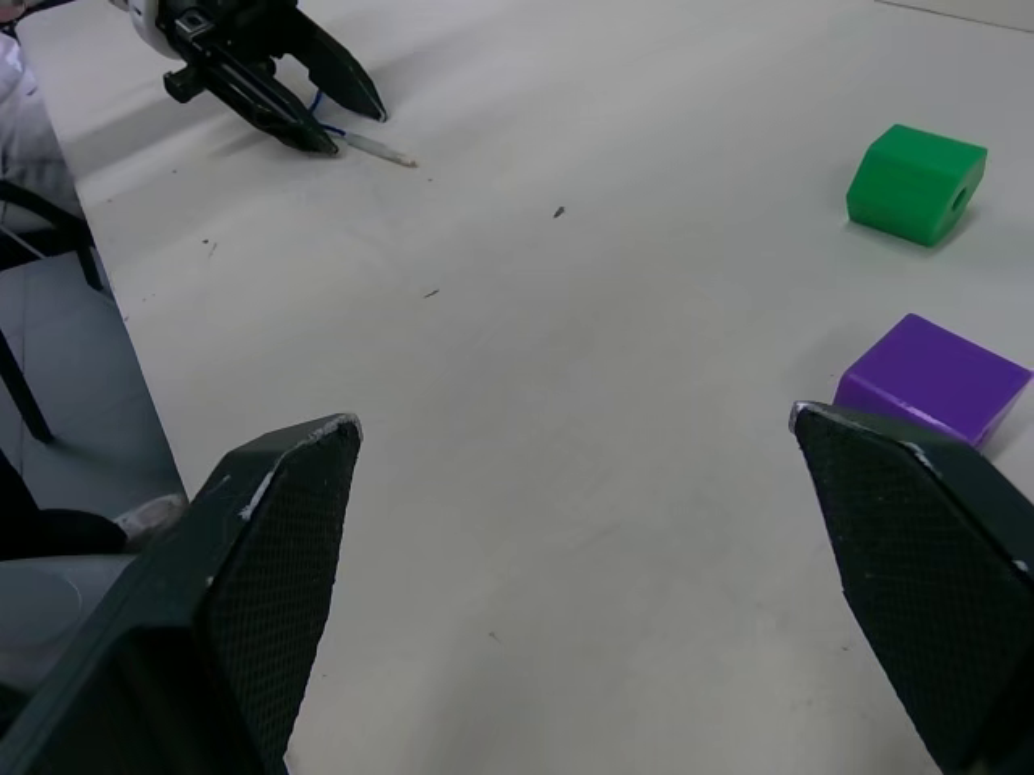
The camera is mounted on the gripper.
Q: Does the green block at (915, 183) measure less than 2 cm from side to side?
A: No.
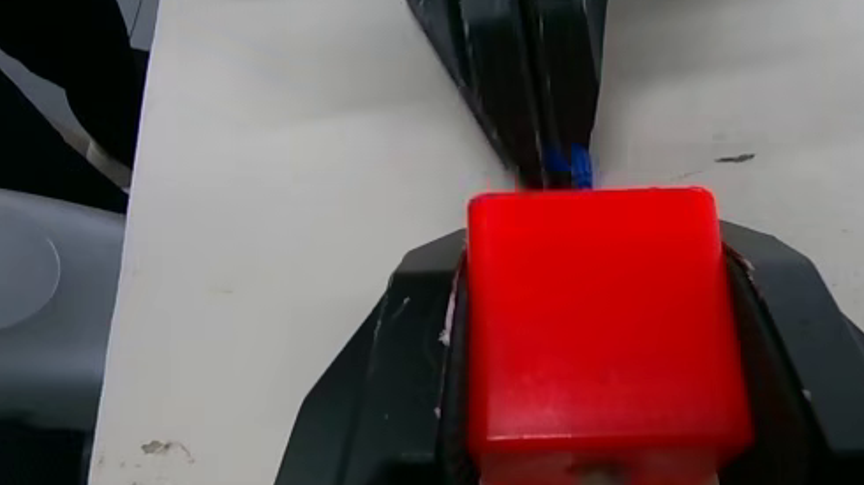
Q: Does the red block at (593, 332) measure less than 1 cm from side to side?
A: No.
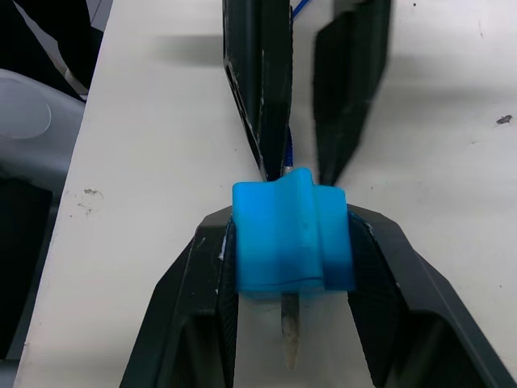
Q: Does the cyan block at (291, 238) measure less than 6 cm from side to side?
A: Yes.
